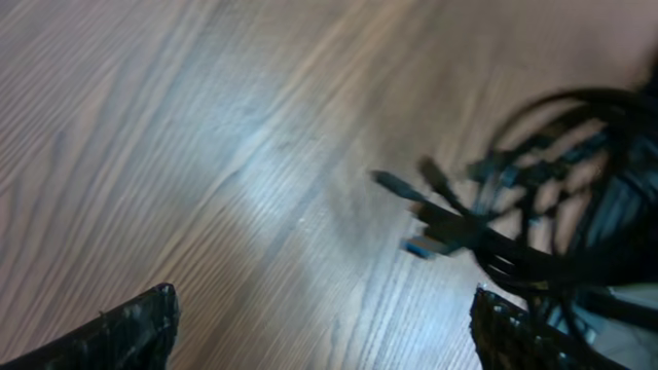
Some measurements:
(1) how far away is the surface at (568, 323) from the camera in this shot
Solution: 36.7 cm
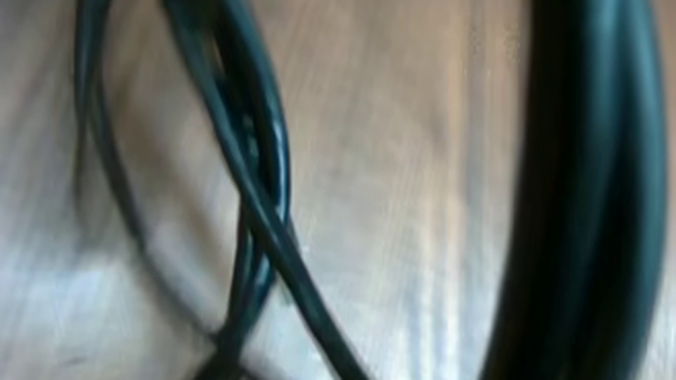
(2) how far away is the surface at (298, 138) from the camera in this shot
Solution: 27.7 cm
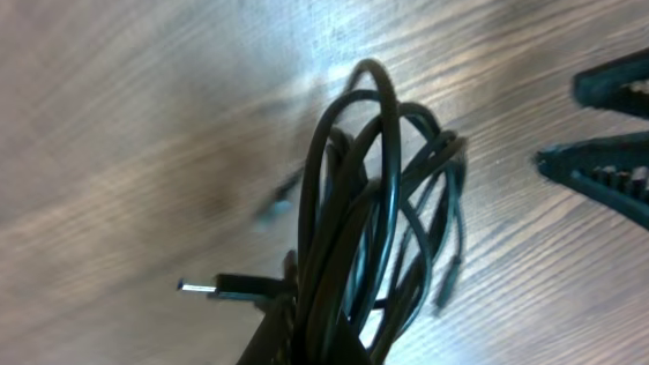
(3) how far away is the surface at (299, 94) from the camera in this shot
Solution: 25.3 cm
